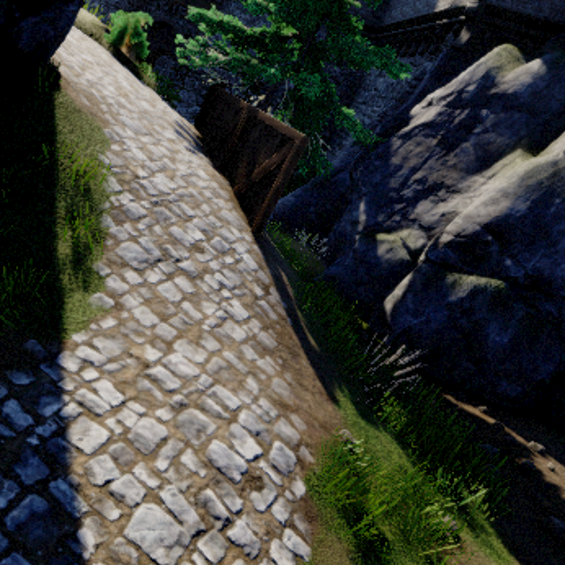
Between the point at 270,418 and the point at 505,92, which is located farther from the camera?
the point at 505,92

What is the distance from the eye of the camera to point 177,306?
264 inches

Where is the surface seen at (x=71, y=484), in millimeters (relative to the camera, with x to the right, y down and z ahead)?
(-1732, 1646, 4004)

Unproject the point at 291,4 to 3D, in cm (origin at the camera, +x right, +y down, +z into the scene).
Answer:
(12, -680, 1320)

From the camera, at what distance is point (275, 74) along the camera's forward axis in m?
12.0

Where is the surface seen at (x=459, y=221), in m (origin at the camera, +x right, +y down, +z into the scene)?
(3.86, -1.35, 12.48)

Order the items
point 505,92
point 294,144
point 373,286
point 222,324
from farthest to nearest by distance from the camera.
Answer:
point 505,92
point 373,286
point 294,144
point 222,324

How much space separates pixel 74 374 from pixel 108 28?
49.7 feet

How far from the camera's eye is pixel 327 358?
844 centimetres

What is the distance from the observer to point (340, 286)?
13268 millimetres

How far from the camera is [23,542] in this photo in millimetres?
3412

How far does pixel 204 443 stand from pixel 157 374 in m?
0.98

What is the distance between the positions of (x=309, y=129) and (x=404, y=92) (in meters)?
5.93

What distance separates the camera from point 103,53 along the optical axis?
1428 centimetres

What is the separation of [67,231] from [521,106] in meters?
11.6

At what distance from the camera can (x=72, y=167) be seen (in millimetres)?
7601

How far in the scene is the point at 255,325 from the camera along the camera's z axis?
24.4 ft

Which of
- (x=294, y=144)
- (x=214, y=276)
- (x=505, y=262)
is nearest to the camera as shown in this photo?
(x=214, y=276)

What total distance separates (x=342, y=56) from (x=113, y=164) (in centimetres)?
870

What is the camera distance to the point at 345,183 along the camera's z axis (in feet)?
55.4

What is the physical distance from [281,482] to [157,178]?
571 cm

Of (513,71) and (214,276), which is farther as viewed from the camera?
(513,71)

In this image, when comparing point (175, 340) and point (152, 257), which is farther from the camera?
point (152, 257)
